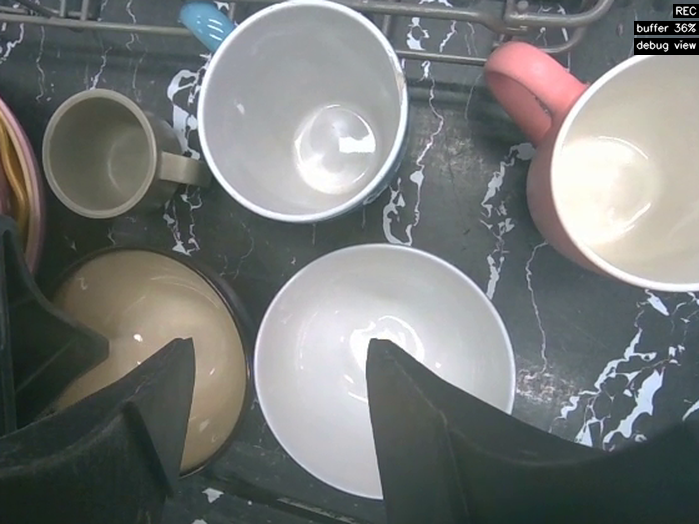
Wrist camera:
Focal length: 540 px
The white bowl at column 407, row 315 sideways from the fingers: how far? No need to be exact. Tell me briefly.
Maybe 6 cm right.
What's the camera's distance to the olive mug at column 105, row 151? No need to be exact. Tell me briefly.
Looks like 32 cm.
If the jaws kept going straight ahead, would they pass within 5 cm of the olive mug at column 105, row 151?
No
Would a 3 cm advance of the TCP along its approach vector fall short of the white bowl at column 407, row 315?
Yes
